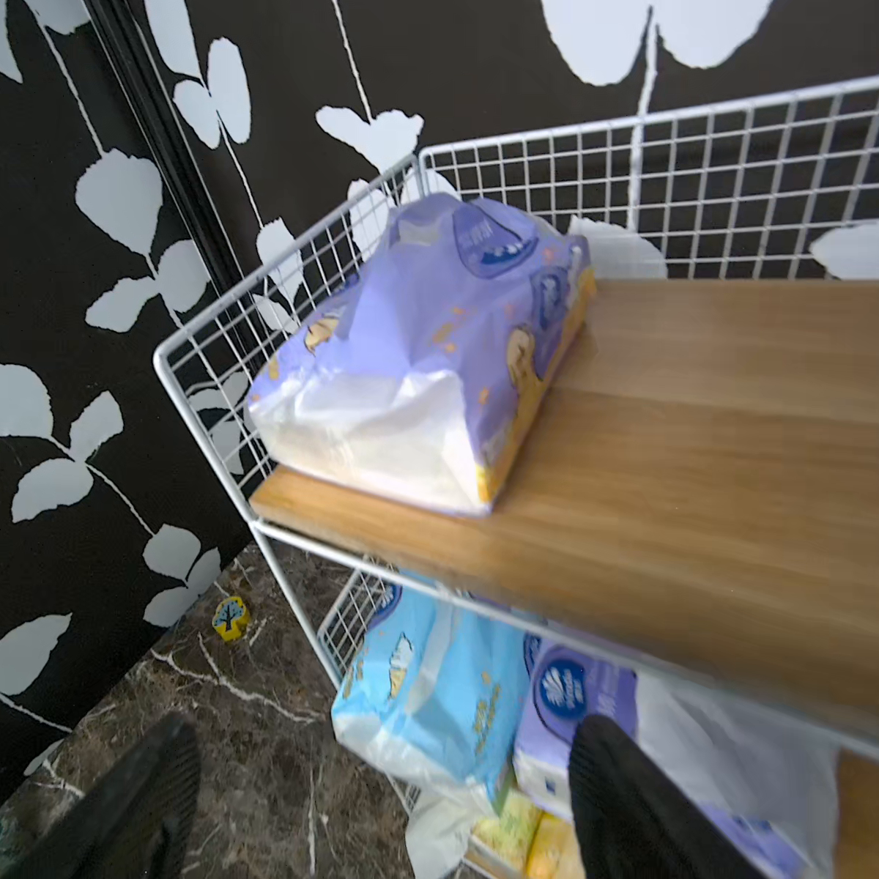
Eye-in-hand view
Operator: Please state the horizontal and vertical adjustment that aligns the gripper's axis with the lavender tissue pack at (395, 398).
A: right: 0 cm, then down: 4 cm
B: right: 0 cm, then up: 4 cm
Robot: B: right: 0 cm, then up: 4 cm
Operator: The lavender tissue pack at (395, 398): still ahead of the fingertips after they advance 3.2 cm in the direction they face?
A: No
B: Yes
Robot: B: Yes
